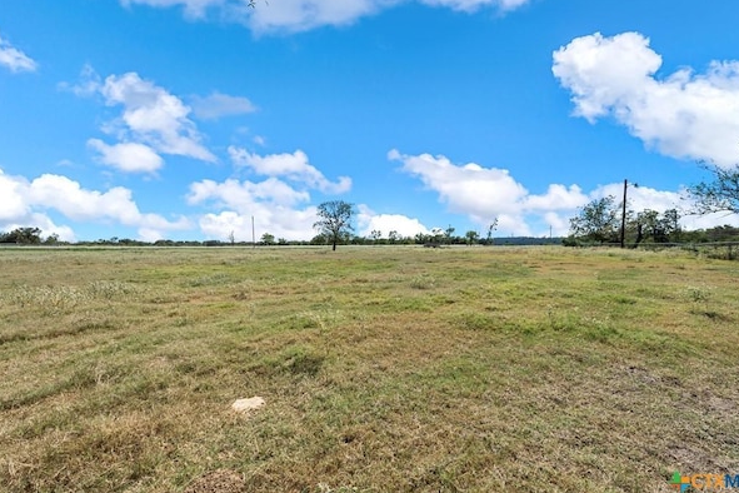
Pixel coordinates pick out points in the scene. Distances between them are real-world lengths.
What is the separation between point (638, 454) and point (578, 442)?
473 millimetres

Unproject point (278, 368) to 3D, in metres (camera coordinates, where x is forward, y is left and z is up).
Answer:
(5.47, 1.36, -1.83)

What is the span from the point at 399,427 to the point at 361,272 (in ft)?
45.9

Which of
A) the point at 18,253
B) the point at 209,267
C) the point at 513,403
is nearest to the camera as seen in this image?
the point at 513,403

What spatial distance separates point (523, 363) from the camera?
533 centimetres

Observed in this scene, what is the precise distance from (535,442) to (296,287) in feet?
35.0

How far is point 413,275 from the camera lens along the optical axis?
49.2ft

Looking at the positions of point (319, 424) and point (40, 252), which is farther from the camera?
point (40, 252)

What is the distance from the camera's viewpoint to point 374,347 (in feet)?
20.3

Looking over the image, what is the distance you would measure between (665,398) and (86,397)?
712 centimetres

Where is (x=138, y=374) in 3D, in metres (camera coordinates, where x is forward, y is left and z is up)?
(5.27, 3.31, -1.84)

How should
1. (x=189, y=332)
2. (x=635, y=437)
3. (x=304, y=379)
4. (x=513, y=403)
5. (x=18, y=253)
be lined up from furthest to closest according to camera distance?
(x=18, y=253), (x=189, y=332), (x=304, y=379), (x=513, y=403), (x=635, y=437)

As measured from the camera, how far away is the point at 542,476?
3.01 metres

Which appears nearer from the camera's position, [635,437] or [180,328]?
[635,437]

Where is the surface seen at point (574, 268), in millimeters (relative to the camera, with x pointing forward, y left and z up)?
(18404, -10473, -1137)

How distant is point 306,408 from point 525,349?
11.8 feet

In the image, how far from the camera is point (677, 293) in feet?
32.1

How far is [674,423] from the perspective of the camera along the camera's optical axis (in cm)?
376

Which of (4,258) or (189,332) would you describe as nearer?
(189,332)

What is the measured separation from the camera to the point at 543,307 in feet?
27.6

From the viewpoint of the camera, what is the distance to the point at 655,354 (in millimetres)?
5632

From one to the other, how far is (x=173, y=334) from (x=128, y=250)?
5364 cm

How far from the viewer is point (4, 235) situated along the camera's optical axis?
251 ft
